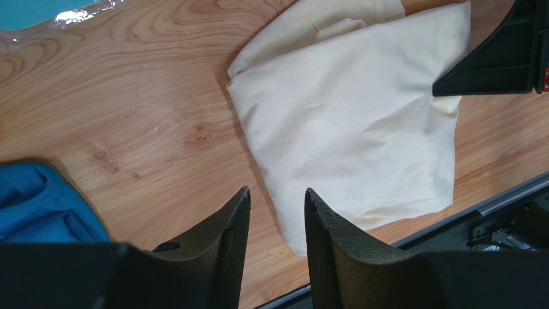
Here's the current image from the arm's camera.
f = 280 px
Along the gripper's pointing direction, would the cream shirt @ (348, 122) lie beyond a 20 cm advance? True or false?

False.

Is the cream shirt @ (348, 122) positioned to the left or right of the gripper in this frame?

Right.

